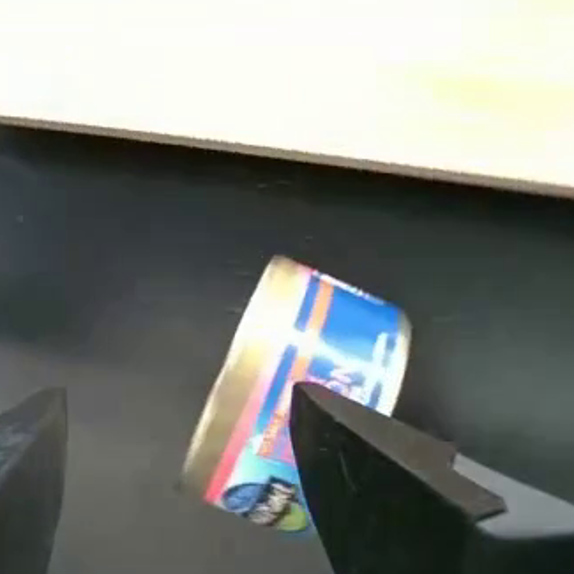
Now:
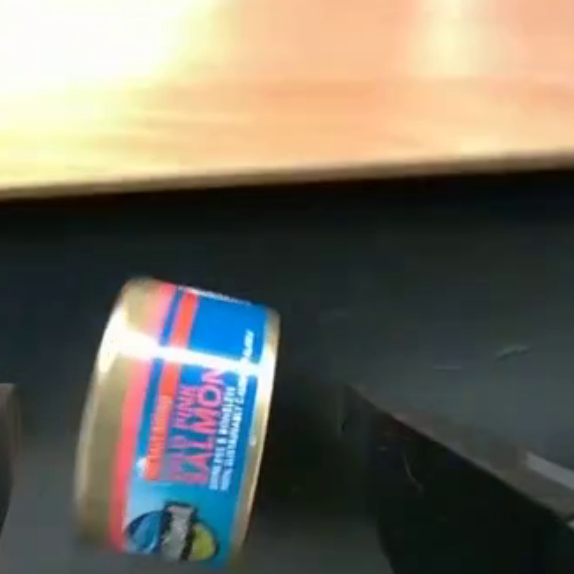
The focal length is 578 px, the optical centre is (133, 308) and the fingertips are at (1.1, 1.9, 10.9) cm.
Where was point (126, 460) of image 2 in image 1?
[243, 432]
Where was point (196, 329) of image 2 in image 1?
[330, 322]
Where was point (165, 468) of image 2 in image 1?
[277, 449]
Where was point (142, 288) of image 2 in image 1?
[281, 270]
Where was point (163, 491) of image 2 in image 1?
[270, 468]
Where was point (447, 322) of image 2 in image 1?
[567, 350]
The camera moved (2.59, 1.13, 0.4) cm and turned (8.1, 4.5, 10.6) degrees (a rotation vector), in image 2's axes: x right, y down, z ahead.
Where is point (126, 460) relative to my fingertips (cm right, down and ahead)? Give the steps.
In image 1: (243, 432)
Lens distortion: small
With the camera's turn undone = (243, 432) rotated by (-8.1, -4.5, -10.6) degrees = (229, 499)
Parallax in x = 229 - 126 = 103 px
Pixels from centre = 229 - 133 = 96 px
Depth = (focal length × move right - pixels from centre × move ahead) / parallax = (578 × 2.59 - 96 × 0.4) / 103 = (1497.02 - 38.4) / 103 = 1458.62 / 103 = 14.2 cm
Right of the camera = (x - centre x) × depth / focal length = (126 - 133) × 14.2 / 578 = -0.2 cm
Down from the camera = (y - centre y) × depth / focal length = (460 - 308) × 14.2 / 578 = 3.7 cm
From the fingertips = (right, down, depth) - fingertips = (-0.2, 3.7, 14.2) - (1.1, 1.9, 10.9) = (-1.3, 1.8, 3.3) cm
Between the fingers? no
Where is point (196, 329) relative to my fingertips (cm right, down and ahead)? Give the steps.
In image 1: (330, 322)
Lens distortion: small
With the camera's turn undone = (330, 322) rotated by (-8.1, -4.5, -10.6) degrees = (289, 371)
Parallax in x = 289 - 196 = 93 px
Pixels from centre = 289 - 133 = 156 px
Depth = (focal length × move right - pixels from centre × move ahead) / parallax = (578 × 2.59 - 156 × 0.4) / 93 = (1497.02 - 62.4) / 93 = 1434.62 / 93 = 15.4 cm
Right of the camera = (x - centre x) × depth / focal length = (196 - 133) × 15.4 / 578 = 1.7 cm
Down from the camera = (y - centre y) × depth / focal length = (329 - 308) × 15.4 / 578 = 0.6 cm
From the fingertips = (right, down, depth) - fingertips = (1.7, 0.6, 15.4) - (1.1, 1.9, 10.9) = (0.6, -1.3, 4.5) cm
Between the fingers? no
